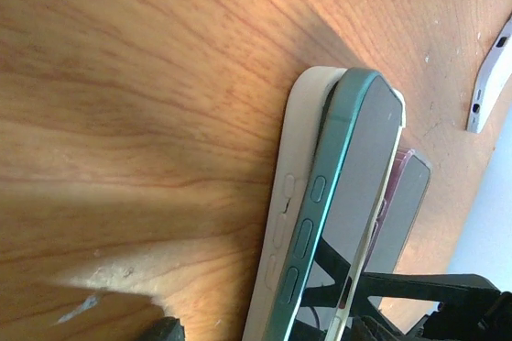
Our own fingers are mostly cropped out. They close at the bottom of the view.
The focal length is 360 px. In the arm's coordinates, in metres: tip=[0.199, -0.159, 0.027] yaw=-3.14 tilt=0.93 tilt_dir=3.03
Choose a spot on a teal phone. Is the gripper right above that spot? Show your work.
Teal phone: pixel (363, 110)
Where the gripper would land: (208, 302)
Error right in the picture ~ 0.042 m
Error up in the picture ~ 0.051 m
Picture right, in the arm's axes = (cos(yaw), sin(yaw)) = (cos(-3.14), sin(-3.14)) = (-1.000, -0.002)
Picture up, in the arm's axes = (-sin(yaw), cos(yaw)) = (0.002, -1.000)
Move = error right * picture right + error up * picture up = 0.042 * (-1.000, -0.002) + 0.051 * (0.002, -1.000) = (-0.042, -0.051) m
Target = tip + move = (0.199, -0.159) + (-0.042, -0.051) = (0.157, -0.210) m
Length of the move = sqrt((-0.042)**2 + (-0.051)**2) = 0.066 m
Lined up (within 0.02 m)? 0.066 >= 0.02, so no
